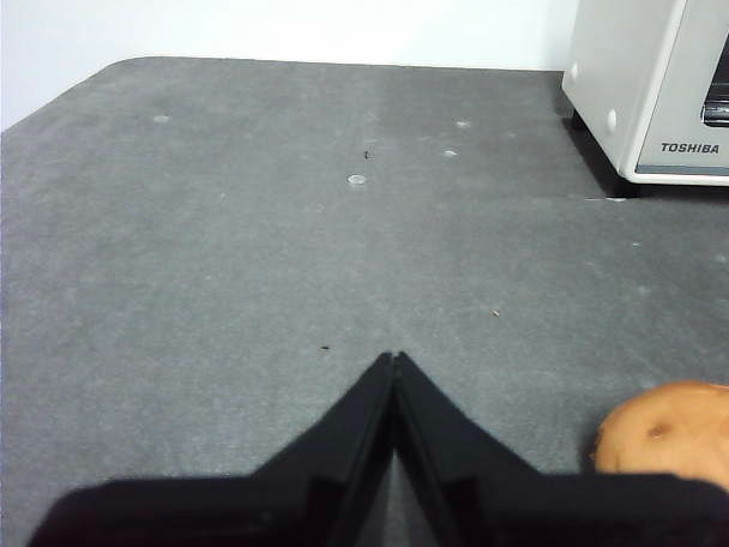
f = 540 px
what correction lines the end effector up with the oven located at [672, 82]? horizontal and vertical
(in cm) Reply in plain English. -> To line the gripper up with the oven located at [672, 82], it should move 18.4 centimeters to the right and 5.5 centimeters up.
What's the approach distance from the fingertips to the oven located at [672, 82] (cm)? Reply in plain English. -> In the pointing direction, the distance still to close between the jaws and the oven located at [672, 82] is 27.7 centimeters.
